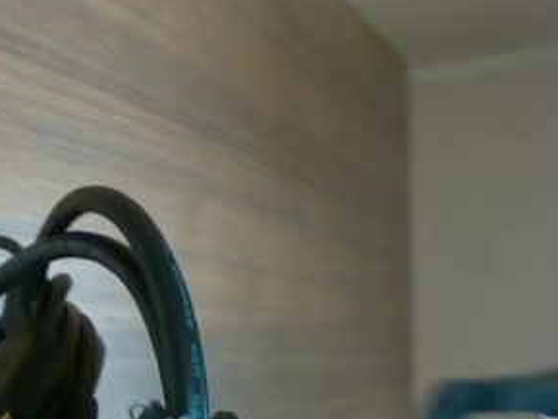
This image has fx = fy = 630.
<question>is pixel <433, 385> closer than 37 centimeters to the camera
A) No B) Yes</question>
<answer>A</answer>
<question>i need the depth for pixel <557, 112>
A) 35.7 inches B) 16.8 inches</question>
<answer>A</answer>
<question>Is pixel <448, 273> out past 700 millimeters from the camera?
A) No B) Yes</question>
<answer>B</answer>
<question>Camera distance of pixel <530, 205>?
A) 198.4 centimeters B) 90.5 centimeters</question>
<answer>B</answer>
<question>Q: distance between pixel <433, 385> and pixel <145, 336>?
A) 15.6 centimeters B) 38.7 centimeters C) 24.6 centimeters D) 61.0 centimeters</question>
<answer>D</answer>
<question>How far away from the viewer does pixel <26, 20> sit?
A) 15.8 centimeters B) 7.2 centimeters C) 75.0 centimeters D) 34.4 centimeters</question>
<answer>D</answer>
